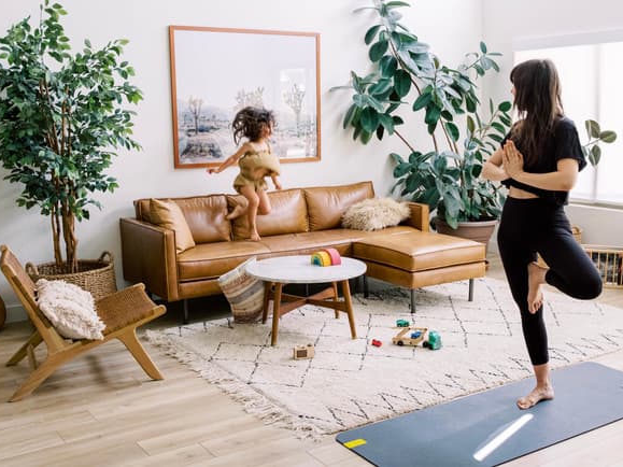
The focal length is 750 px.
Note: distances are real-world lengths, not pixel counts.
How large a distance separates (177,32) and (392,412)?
10.9 feet

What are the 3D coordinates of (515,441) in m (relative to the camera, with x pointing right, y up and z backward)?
(0.82, -0.84, -3.01)

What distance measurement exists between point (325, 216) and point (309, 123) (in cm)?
81

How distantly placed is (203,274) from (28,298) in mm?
1364

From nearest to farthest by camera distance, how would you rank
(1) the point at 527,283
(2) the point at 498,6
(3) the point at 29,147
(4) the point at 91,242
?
(1) the point at 527,283 → (3) the point at 29,147 → (4) the point at 91,242 → (2) the point at 498,6

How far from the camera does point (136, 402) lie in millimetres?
3574

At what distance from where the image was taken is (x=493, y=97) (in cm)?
695

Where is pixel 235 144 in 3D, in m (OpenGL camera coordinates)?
(-0.58, 0.67, -5.74)

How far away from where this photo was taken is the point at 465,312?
16.3 ft

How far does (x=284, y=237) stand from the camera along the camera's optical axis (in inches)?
218

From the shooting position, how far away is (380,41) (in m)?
6.19

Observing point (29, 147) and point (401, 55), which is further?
point (401, 55)

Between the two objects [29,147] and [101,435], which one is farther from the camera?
[29,147]

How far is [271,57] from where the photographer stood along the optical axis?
19.2 ft

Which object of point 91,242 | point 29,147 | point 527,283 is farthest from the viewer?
point 91,242

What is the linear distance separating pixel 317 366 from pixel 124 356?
111 centimetres

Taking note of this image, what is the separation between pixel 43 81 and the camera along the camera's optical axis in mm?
4417

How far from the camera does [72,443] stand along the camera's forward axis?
3.14 m

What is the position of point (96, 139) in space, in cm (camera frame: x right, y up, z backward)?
(-129, 56, -455)

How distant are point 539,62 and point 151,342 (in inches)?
109

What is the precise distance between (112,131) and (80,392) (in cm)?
172

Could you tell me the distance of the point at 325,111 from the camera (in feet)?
20.3

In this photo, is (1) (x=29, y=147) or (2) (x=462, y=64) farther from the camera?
(2) (x=462, y=64)
